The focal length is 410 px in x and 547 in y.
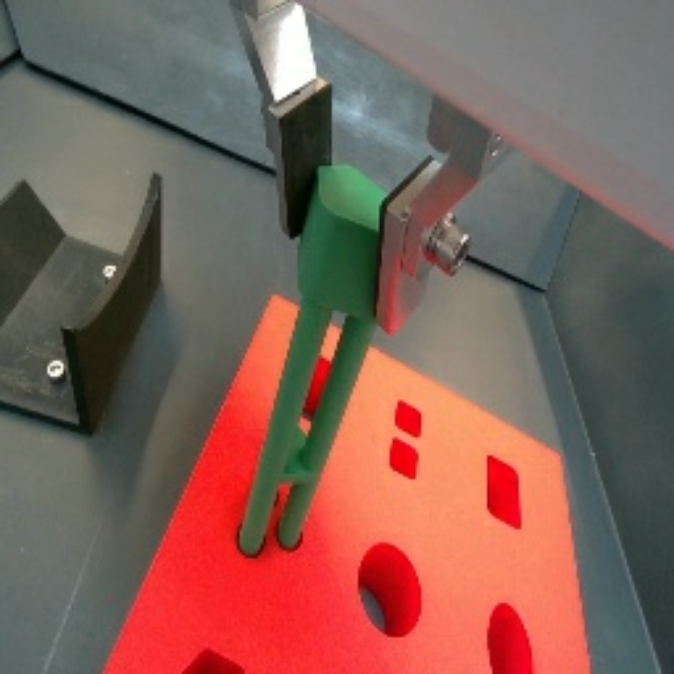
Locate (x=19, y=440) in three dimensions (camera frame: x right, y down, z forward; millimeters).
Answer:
(-187, 47, 246)

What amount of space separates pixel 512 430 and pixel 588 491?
0.408ft

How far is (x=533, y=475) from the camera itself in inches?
11.13

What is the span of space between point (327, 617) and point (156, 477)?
12.9cm

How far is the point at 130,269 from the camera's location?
0.881ft

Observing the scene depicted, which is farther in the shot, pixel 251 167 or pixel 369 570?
pixel 251 167

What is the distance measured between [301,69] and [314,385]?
7.51 inches

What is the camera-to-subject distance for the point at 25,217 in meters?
0.298

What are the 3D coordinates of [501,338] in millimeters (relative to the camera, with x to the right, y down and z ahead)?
(184, 1, 437)

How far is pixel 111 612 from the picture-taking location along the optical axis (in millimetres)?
216

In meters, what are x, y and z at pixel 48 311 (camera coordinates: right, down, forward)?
(-0.198, -0.013, 0.288)

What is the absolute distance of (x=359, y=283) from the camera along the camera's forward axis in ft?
0.435

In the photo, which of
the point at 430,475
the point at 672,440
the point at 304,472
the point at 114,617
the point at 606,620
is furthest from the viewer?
the point at 672,440

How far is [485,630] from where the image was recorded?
217 mm

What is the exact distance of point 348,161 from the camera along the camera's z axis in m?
0.472

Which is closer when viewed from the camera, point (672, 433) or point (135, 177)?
point (672, 433)

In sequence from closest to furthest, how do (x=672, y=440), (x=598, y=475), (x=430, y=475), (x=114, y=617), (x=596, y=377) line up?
(x=114, y=617), (x=430, y=475), (x=672, y=440), (x=598, y=475), (x=596, y=377)

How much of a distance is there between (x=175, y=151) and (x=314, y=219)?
367 millimetres

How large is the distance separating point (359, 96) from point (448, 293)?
199 mm

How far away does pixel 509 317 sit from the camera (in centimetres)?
46.2

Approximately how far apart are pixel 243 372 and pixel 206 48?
0.333 m

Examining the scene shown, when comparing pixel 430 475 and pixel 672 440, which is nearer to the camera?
pixel 430 475

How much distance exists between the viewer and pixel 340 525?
0.224 m
